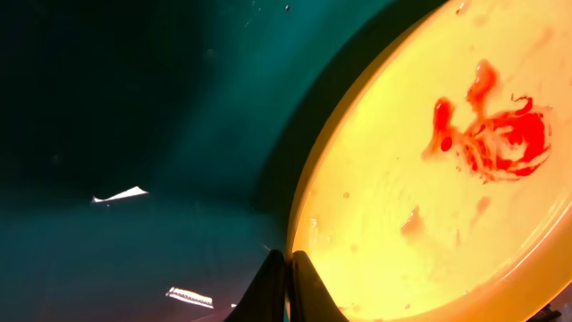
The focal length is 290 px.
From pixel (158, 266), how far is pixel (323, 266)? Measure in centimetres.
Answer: 6
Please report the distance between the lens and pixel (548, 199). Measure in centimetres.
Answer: 14
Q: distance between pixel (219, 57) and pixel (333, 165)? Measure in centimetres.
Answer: 5
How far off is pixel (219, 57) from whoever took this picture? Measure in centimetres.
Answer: 7
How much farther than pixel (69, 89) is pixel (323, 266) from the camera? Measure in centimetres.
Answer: 4
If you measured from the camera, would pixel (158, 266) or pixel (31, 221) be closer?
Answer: pixel (31, 221)
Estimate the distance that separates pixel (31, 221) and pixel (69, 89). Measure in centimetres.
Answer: 4
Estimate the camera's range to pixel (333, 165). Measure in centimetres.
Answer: 9
